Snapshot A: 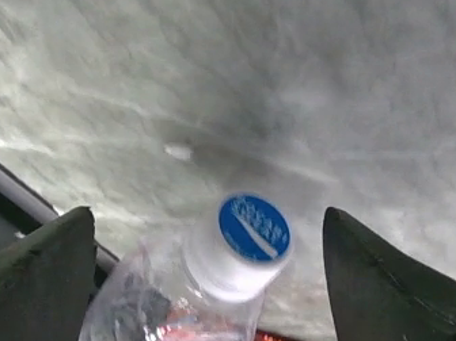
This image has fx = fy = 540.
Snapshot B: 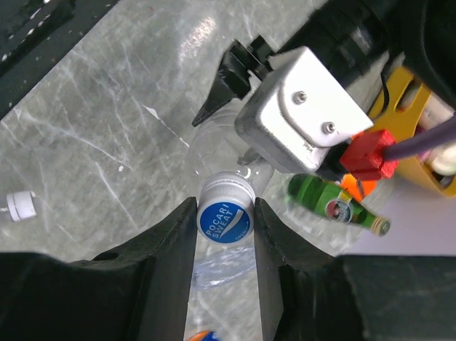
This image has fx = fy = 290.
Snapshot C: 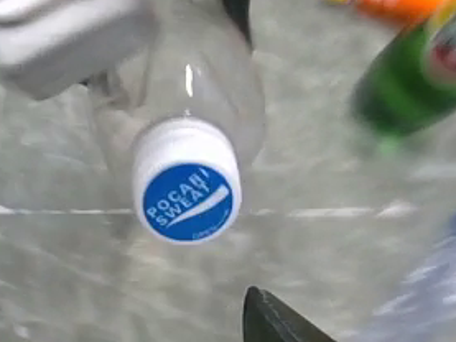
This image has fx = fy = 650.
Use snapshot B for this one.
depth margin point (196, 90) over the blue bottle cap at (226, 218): 27.4 centimeters
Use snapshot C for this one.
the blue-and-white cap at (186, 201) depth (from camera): 17.1 centimeters
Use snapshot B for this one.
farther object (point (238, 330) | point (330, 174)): point (238, 330)
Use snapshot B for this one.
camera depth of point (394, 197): 73.9 centimeters
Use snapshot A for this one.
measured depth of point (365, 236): 11.8 centimeters
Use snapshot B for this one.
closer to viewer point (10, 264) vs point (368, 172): point (10, 264)
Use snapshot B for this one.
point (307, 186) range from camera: 51.0 centimeters
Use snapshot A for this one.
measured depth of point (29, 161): 19.9 centimeters
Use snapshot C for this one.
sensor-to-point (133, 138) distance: 18.3 centimeters
